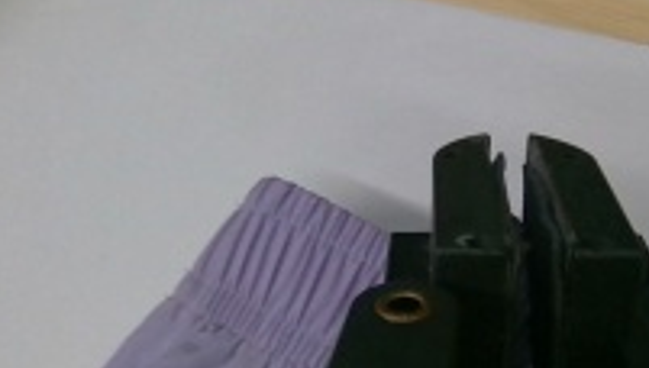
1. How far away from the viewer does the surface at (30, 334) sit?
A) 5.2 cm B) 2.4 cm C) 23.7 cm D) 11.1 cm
C
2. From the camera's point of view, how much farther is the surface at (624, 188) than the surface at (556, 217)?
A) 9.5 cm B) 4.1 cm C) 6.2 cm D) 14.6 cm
A
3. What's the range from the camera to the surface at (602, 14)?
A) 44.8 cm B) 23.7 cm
B
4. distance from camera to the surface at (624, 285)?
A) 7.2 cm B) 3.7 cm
A
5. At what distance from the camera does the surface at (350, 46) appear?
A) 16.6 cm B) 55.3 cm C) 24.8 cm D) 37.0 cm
C
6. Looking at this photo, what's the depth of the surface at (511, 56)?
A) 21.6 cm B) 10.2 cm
A
